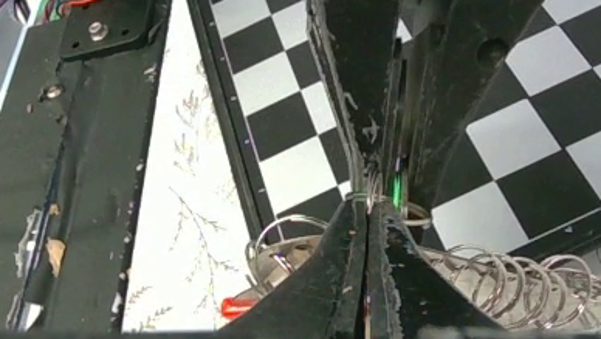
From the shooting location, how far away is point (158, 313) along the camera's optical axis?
1.206 feet

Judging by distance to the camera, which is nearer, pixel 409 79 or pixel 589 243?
pixel 409 79

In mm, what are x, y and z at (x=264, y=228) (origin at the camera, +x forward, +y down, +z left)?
(348, 30, 17)

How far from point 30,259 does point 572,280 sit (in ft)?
0.994

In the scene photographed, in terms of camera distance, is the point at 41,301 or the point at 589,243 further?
the point at 41,301

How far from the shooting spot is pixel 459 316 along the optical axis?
8.3 cm

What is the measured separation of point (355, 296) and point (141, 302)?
0.301m

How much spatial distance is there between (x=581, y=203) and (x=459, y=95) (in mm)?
162

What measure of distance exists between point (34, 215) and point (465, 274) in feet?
0.897

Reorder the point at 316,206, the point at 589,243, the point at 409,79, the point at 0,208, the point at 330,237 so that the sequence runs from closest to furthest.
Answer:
1. the point at 330,237
2. the point at 409,79
3. the point at 589,243
4. the point at 316,206
5. the point at 0,208

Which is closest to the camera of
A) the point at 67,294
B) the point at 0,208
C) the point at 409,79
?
the point at 409,79

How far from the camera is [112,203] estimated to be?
0.419 m

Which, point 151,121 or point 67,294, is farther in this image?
point 151,121

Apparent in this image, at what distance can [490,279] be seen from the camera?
0.963 feet

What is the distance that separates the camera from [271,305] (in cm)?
8.9

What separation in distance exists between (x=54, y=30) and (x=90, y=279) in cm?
22.9

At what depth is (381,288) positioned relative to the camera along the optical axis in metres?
0.093

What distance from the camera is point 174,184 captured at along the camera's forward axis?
16.17 inches

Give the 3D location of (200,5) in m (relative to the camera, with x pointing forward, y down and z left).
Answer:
(0.461, -0.112, 0.067)

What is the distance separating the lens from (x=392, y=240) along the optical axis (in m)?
0.115

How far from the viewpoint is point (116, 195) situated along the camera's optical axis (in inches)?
16.56

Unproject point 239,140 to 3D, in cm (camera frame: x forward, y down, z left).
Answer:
(38.4, -1.7, 3.3)
